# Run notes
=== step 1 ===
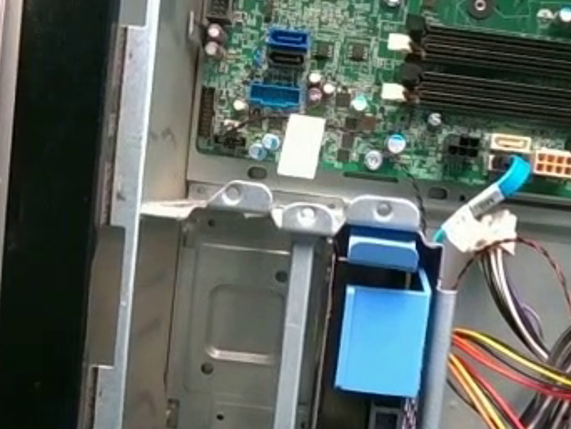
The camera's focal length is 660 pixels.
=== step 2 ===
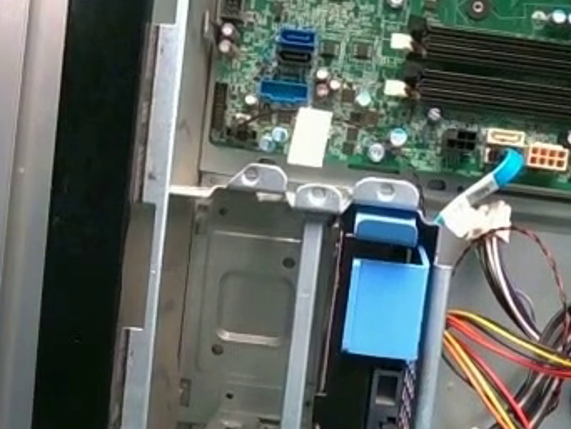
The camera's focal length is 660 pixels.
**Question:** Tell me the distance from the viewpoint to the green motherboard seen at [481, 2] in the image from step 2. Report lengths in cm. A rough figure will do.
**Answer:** 31 centimeters

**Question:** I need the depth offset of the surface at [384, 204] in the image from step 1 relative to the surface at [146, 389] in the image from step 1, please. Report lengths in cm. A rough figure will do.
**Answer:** -11 centimeters

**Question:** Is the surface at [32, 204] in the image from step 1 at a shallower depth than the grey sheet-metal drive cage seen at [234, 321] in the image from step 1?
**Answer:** yes

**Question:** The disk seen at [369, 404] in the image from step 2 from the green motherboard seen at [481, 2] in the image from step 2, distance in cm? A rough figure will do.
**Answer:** 21 centimeters

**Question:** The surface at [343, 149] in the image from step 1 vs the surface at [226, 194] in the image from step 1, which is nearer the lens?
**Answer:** the surface at [226, 194] in the image from step 1

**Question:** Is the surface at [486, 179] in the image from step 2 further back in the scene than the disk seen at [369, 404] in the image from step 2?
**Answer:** yes

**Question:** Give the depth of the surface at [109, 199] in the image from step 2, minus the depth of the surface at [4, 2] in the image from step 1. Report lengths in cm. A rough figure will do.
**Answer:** -17 centimeters

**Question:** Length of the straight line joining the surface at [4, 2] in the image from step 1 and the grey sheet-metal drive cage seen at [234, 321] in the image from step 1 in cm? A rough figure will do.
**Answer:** 19 centimeters

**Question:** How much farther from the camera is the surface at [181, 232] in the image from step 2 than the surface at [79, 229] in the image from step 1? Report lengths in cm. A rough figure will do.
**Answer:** 17 centimeters

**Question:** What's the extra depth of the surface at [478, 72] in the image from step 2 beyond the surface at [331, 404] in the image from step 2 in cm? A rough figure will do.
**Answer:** 13 centimeters

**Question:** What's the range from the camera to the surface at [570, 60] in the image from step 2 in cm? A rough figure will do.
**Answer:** 31 centimeters

